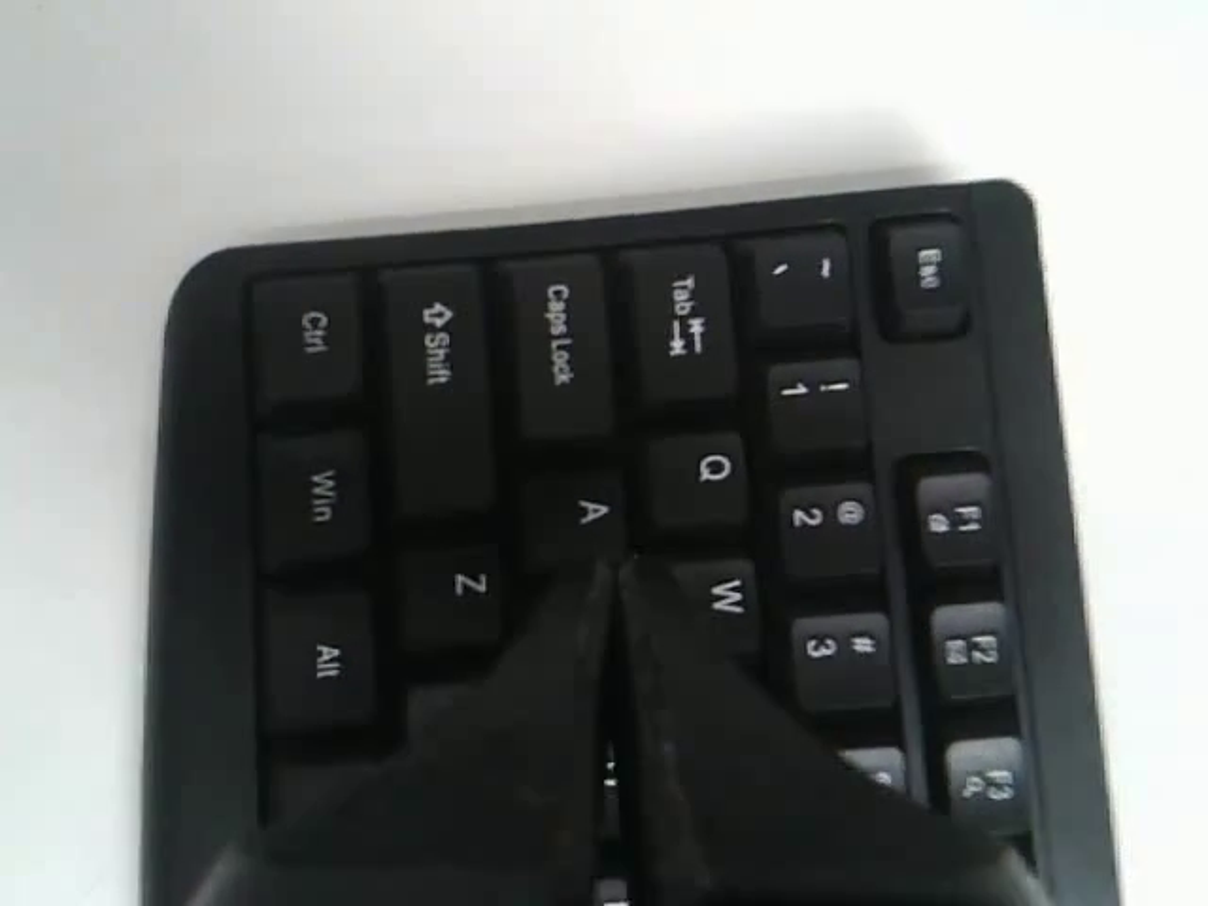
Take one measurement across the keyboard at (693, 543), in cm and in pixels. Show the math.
Actual size ≈ 13.9 cm
Edge pixels: (155, 545), (1074, 543)
Size in pixels = sqrt((1074 - 155)^2 + (545 - 543)^2) = 919 px
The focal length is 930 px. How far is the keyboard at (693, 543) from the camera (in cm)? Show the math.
Distance = focal length * actual size / size in pixels = 930 * 13.9 / 919 = 14.1 cm
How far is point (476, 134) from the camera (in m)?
0.163
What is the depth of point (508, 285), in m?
0.143
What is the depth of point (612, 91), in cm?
16.5
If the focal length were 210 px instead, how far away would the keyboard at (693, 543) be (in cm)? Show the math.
Distance = focal length * actual size / size in pixels = 210 * 13.9 / 919 = 3.2 cm
